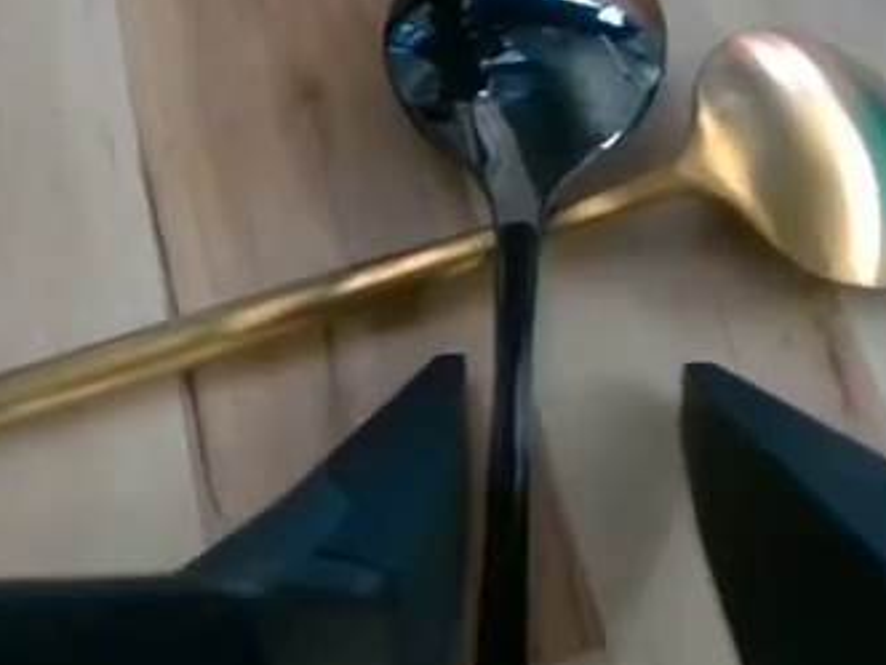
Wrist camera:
[INFO] side shift to align with the dark spoon @ (521, 20) (m; count right as positive): -0.01
[INFO] the gold spoon @ (817, 161) left/right from fingers (m; use signs: + is right): 0.03
